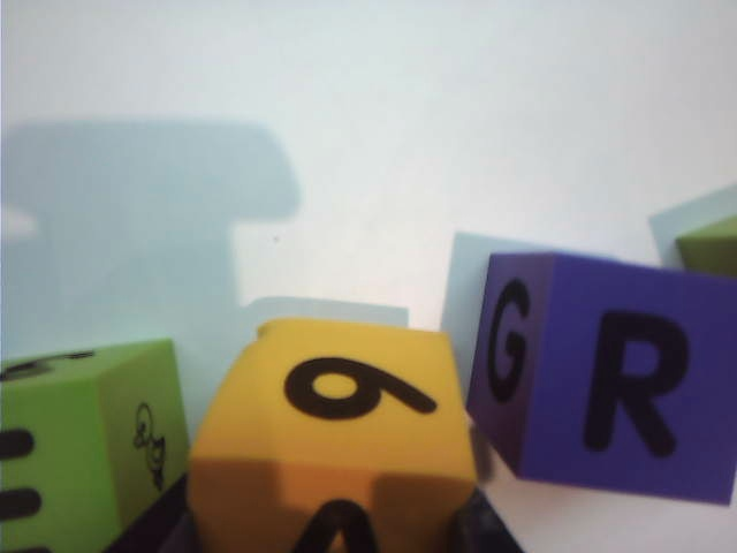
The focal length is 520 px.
The depth at the spot at pixel column 337, row 90 is 156 mm.
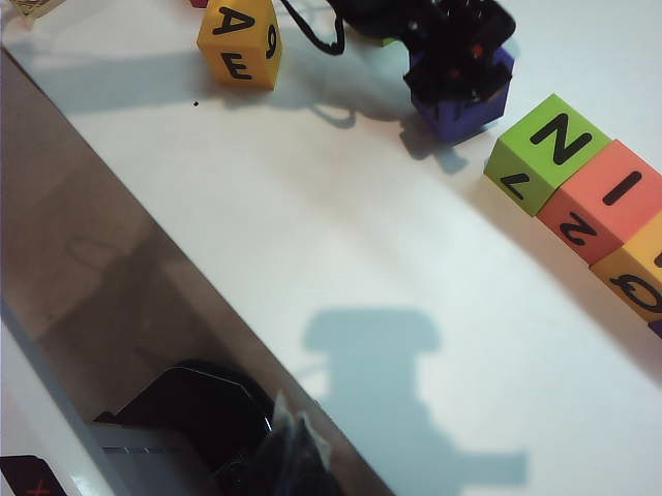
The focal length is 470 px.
The depth at the spot at pixel column 484, row 465 is 297 mm.
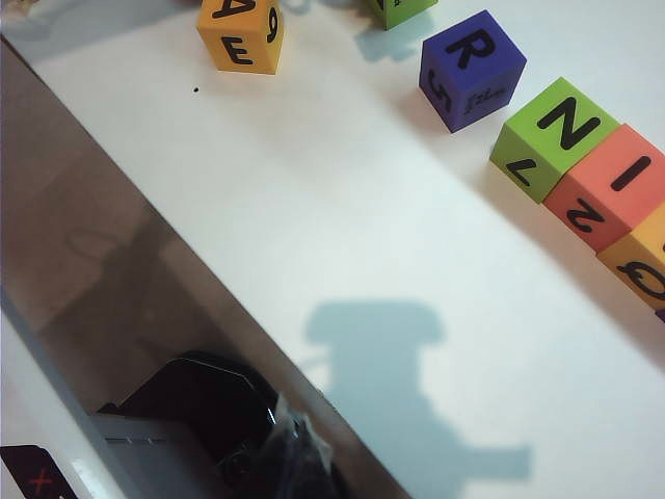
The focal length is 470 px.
The depth at the spot at pixel column 345, row 222 is 352 mm.
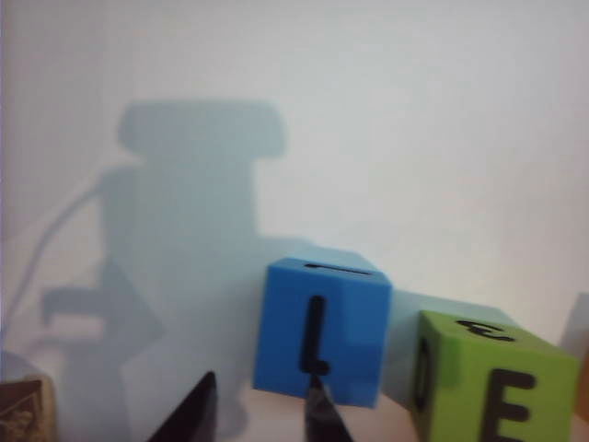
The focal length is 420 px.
The depth at the spot at pixel column 185, row 311 is 224 mm.
